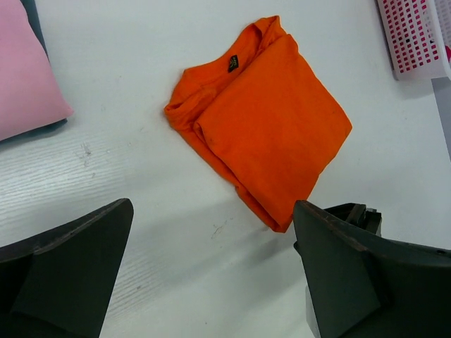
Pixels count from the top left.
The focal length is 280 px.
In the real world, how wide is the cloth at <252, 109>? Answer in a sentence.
It measures about 220mm.
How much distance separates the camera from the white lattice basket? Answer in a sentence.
The camera is 506mm from the white lattice basket.
